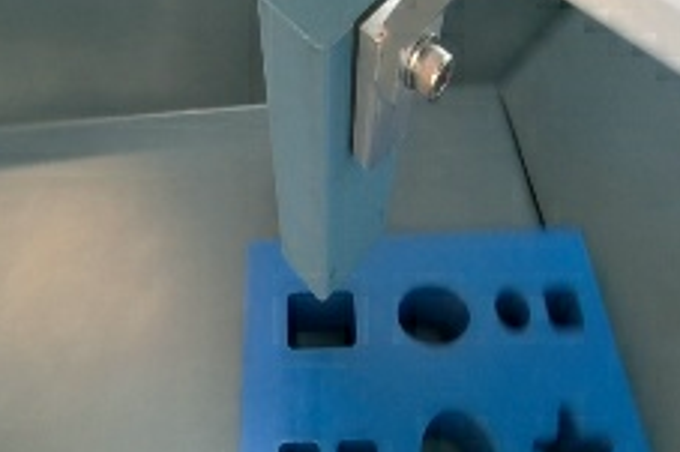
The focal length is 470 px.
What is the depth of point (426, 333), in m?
0.331
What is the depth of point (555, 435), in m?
0.265
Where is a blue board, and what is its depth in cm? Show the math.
Pixel: (462, 411)
Edge pixels: (244, 407), (630, 407)
Size in pixels = 630 - 244 = 386 px
True size ~ 22.6 cm
Distance = focal length * true size / size in pixels = 470 * 22.6 / 386 = 27.5 cm
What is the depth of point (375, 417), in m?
0.269
